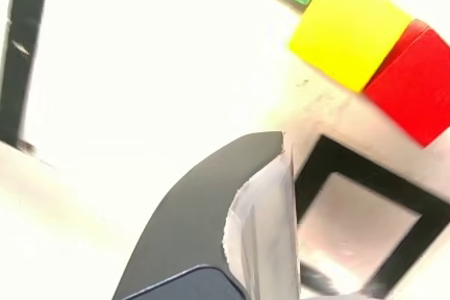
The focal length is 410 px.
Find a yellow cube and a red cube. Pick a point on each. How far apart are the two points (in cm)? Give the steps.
Yellow cube: pixel (350, 27), depth ≈ 17.2 cm
Red cube: pixel (422, 85), depth ≈ 17.8 cm
Difference in the image plane ≈ 4.0 cm
Depth difference = 17.8 − 17.2 = 0.6 cm
Distance = √(difference in the image plane² + depth difference²) = √(4.0² + 0.6²) = 4.0 cm
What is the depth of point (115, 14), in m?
0.222
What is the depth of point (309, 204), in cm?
25.8
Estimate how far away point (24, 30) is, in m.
0.233
